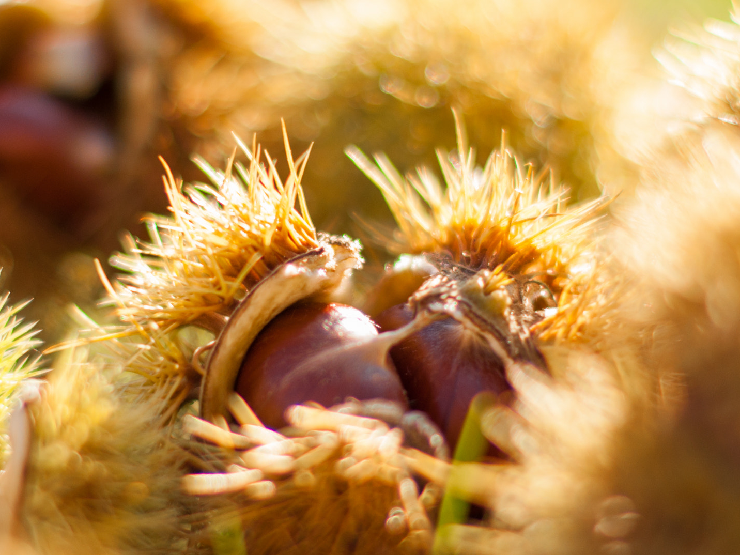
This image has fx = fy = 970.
Say the depth of the spiky husk at (203, 266).
(A) 32.7cm
(B) 64.5cm
(C) 16.6cm
C
Distance of the brown chestnut at (318, 361) from the lens?
(A) 7.9cm
(B) 15.0cm
(C) 28.6cm
B
